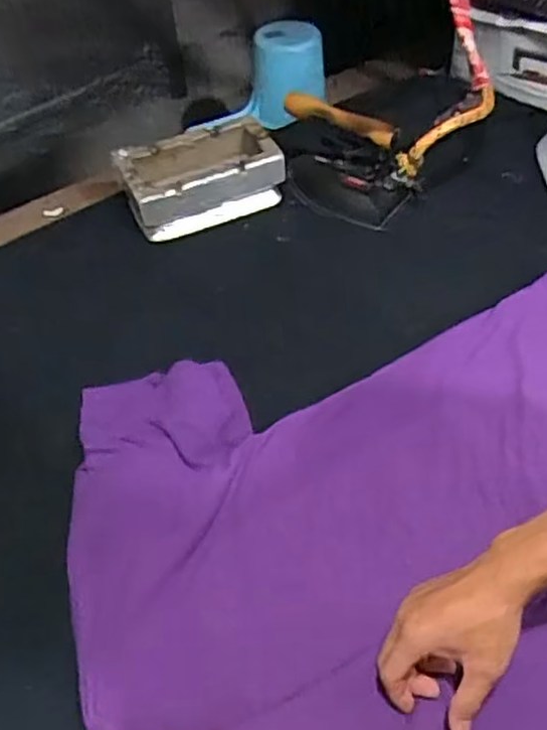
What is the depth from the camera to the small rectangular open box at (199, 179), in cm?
98.1
